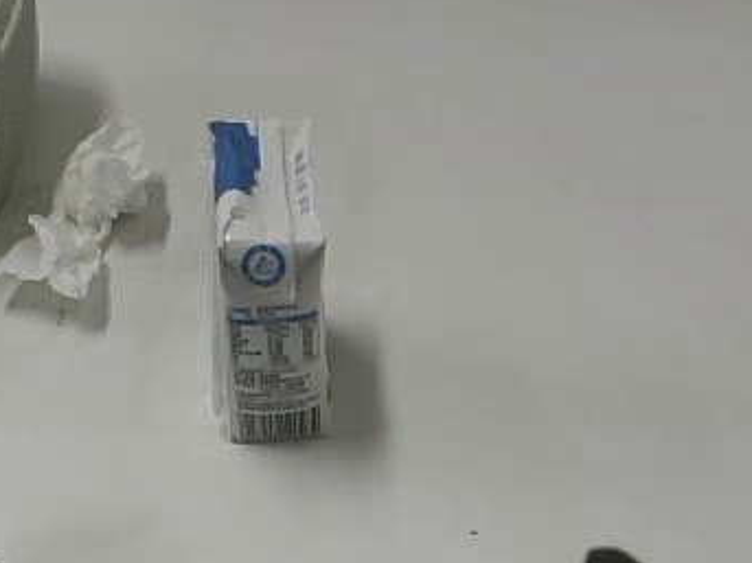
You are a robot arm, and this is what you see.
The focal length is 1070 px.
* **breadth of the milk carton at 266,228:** 3.2 centimetres.
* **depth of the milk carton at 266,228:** 30.6 centimetres.
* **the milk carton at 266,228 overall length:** 10.9 centimetres.
